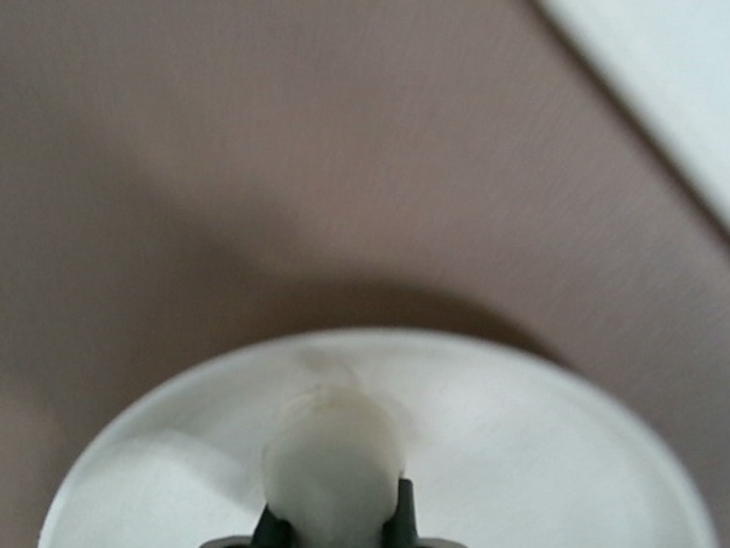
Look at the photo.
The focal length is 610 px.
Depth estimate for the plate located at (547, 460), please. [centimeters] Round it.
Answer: 18 cm
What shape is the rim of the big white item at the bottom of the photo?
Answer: Round
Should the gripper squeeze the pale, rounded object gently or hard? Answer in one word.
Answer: Gently
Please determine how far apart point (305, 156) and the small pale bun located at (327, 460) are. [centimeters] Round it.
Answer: 8 cm
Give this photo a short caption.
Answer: Gripper holding a pale object
